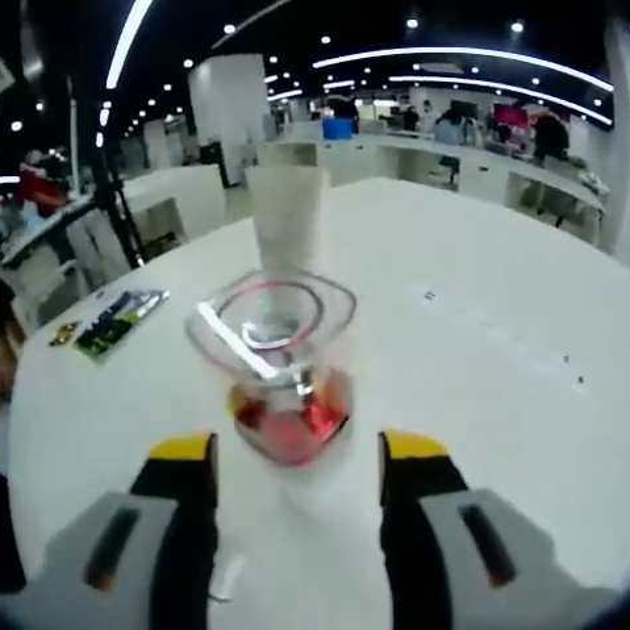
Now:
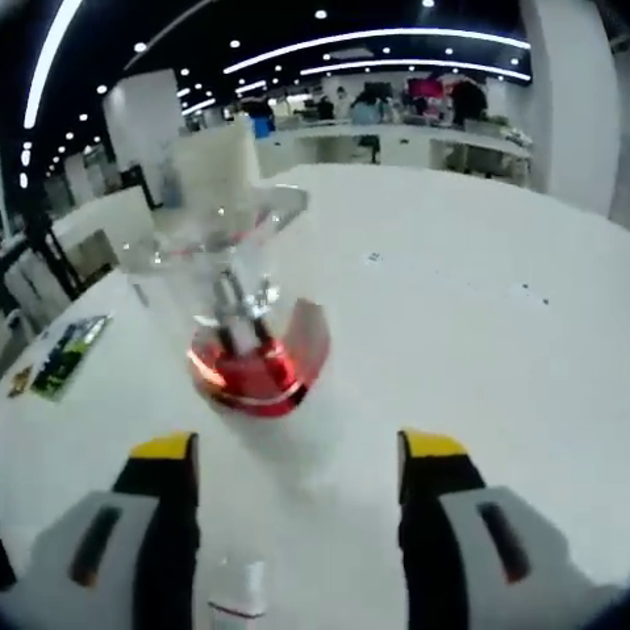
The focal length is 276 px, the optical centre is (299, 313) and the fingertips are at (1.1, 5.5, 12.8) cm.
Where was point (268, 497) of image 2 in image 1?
[271, 509]
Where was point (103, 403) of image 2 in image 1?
[143, 379]
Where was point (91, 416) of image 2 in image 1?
[129, 388]
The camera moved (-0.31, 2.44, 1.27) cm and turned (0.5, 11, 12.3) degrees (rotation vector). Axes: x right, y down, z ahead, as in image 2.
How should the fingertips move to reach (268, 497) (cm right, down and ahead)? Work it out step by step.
In image 1: (271, 509)
Lens distortion: too large to triangulate
Depth ≈ 14.7 cm
Right of the camera ≈ -2.0 cm
Down from the camera ≈ 11.8 cm
Offset = (right, down, depth) - fingertips = (-2.0, 11.8, 14.7) - (1.1, 5.5, 12.8) = (-3.1, 6.3, 1.9) cm
Would the fingertips close on that exact spot? no
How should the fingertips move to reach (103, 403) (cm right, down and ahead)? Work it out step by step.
In image 1: (143, 379)
Lens distortion: too large to triangulate
Depth ≈ 22.2 cm
Right of the camera ≈ -20.4 cm
Down from the camera ≈ 9.3 cm
Offset = (right, down, depth) - fingertips = (-20.4, 9.3, 22.2) - (1.1, 5.5, 12.8) = (-21.5, 3.8, 9.4) cm
Would the fingertips close on that exact spot? no
